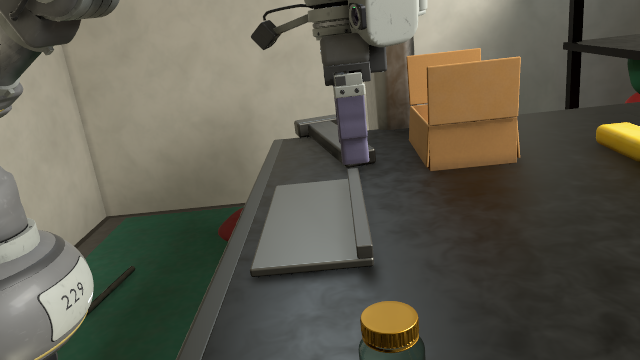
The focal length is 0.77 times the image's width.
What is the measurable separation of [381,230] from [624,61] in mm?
3270

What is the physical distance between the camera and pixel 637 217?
0.98 m

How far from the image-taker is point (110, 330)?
234.5 centimetres

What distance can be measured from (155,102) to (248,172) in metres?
0.84

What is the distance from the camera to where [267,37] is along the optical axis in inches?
21.88

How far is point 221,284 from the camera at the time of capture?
91.2 centimetres

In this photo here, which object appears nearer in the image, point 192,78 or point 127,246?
point 127,246

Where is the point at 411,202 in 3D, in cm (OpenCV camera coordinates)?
(21.9, 5.4, 119.0)

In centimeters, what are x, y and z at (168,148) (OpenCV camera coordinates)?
(-113.4, -23.6, 373.0)

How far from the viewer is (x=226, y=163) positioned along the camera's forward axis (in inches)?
147.99

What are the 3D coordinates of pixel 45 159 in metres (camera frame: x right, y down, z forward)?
(-1.755, -0.131, 3.186)

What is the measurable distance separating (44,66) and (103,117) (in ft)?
1.74

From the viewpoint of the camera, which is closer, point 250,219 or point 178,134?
point 250,219

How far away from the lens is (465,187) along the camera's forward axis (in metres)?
1.25

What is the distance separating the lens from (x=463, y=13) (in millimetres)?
3396

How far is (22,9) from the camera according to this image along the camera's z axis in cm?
59.8

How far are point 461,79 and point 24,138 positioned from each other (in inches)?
107.74

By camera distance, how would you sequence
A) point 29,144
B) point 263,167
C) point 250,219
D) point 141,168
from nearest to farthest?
1. point 250,219
2. point 263,167
3. point 29,144
4. point 141,168

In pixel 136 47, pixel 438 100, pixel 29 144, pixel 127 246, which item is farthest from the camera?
pixel 136 47

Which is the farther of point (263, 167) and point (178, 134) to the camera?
point (178, 134)

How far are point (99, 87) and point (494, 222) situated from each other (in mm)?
3310

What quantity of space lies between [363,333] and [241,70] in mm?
3227

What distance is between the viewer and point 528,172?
4.261ft
